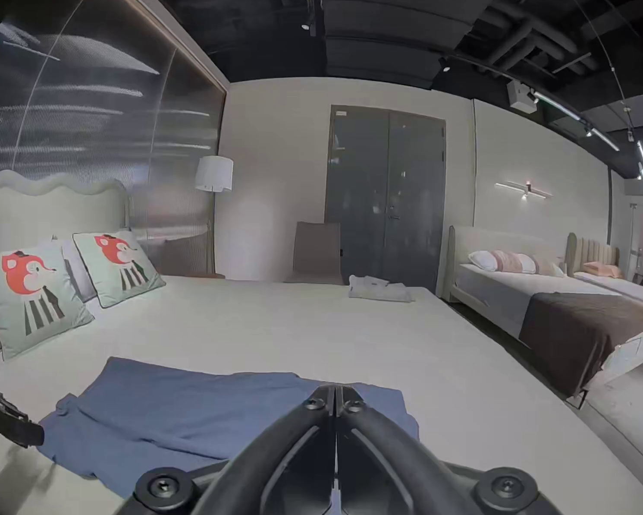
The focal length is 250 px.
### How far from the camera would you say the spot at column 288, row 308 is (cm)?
91

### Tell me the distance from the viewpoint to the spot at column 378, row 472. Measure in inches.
2

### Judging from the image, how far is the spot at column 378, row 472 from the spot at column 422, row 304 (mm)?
1033

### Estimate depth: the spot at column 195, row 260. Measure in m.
2.48

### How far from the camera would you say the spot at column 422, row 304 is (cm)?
99

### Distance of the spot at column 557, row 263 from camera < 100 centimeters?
no

